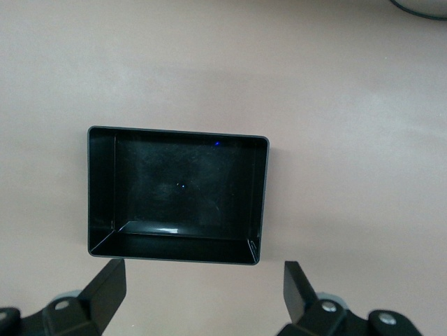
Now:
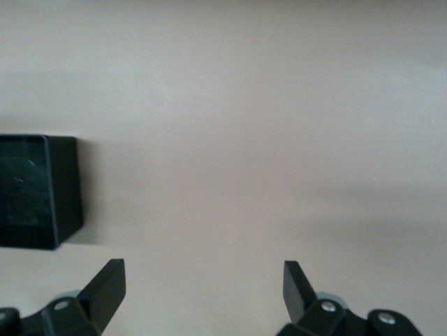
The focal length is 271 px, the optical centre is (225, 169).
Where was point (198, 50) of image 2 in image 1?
[160, 36]
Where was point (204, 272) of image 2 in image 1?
[136, 263]
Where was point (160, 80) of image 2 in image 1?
[116, 58]
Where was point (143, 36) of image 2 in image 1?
[105, 11]
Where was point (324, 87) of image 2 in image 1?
[276, 93]
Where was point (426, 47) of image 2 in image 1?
[367, 72]
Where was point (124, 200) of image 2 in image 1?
[60, 178]
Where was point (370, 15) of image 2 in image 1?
[324, 34]
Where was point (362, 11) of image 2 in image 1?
[318, 29]
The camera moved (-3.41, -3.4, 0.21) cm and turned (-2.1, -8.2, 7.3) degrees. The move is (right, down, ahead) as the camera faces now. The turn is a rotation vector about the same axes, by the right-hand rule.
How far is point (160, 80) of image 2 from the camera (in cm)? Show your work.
Same point in image 1: (116, 58)
Lens distortion: small
Without the rotation = (116, 58) rotated by (2.1, 8.2, -7.3) degrees = (144, 64)
Parallax in x = 144 - 160 = -16 px
Pixels from centre = 144 - 225 = -81 px
Depth = (focal length * move right - pixels from centre * move ahead) / parallax = (271 * (-3.41) - (-81) * 0.21) / (-16) = (-924.11 - (-17.01)) / (-16) = -907.1 / (-16) = 56.7 cm
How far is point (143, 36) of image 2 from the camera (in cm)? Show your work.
Same point in image 1: (105, 11)
Lens distortion: small
Without the rotation = (105, 11) rotated by (2.1, 8.2, -7.3) degrees = (128, 20)
Parallax in y = 20 - 36 = -16 px
Pixels from centre = 20 - 169 = -149 px
Depth = (focal length * move down - pixels from centre * move ahead) / parallax = (271 * (-3.4) - (-149) * 0.21) / (-16) = (-921.4 - (-31.29)) / (-16) = -890.11 / (-16) = 55.6 cm
